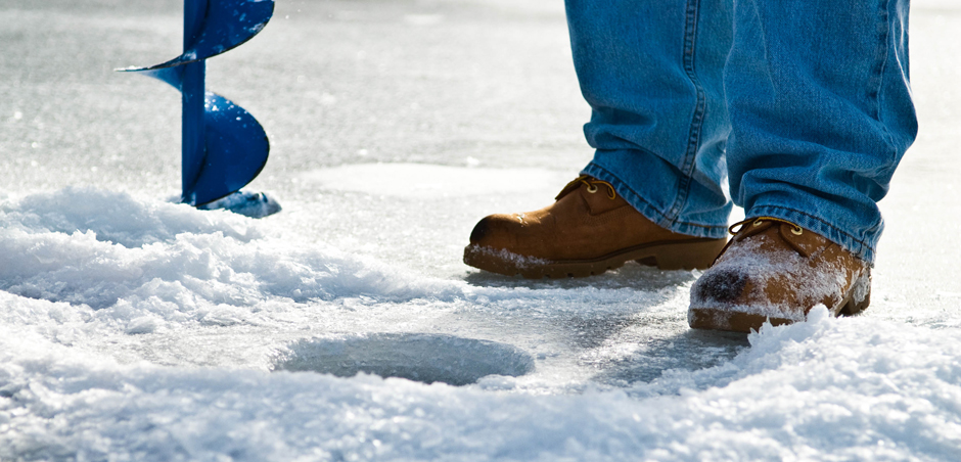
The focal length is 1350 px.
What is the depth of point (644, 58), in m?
1.52
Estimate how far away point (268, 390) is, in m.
1.06
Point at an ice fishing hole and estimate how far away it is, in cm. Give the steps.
Position in the image: (408, 358)
Opposite edges: (281, 354), (533, 360)
Span in the image = sqrt((533 - 281)**2 + (360 - 354)**2) = 252 px
Real span ~ 22.5 cm
Depth = focal length * real span / span in the image = 1350 * 22.5 / 252 = 120.5 cm
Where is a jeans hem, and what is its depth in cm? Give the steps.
Position in the image: (652, 210)
Opposite edges: (583, 170), (723, 237)
Span in the image = sqrt((723 - 583)**2 + (237 - 170)**2) = 155 px
Real span ~ 17.7 cm
Depth = focal length * real span / span in the image = 1350 * 17.7 / 155 = 154.2 cm
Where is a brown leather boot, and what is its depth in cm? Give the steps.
Position in the image: (581, 237)
Opposite edges: (470, 237), (724, 239)
Span in the image = sqrt((724 - 470)**2 + (239 - 237)**2) = 254 px
Real span ~ 28.3 cm
Depth = focal length * real span / span in the image = 1350 * 28.3 / 254 = 150.4 cm
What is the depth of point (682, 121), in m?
1.51
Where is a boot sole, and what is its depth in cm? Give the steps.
Position in the image: (599, 264)
Opposite edges: (464, 262), (720, 251)
Span in the image = sqrt((720 - 464)**2 + (262 - 251)**2) = 256 px
Real span ~ 28.7 cm
Depth = focal length * real span / span in the image = 1350 * 28.7 / 256 = 151.3 cm
